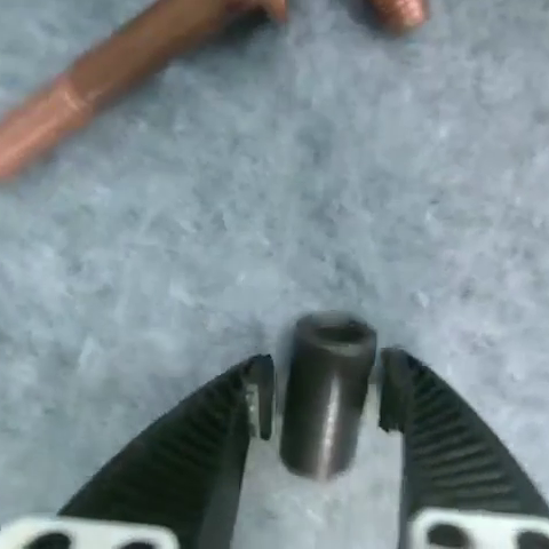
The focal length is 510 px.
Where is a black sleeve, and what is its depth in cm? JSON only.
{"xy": [328, 395], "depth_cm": 10.7}
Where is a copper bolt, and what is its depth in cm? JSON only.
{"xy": [113, 64], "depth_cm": 8.8}
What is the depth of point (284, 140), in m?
0.10
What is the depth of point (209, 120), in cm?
9.6
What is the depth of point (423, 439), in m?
0.09
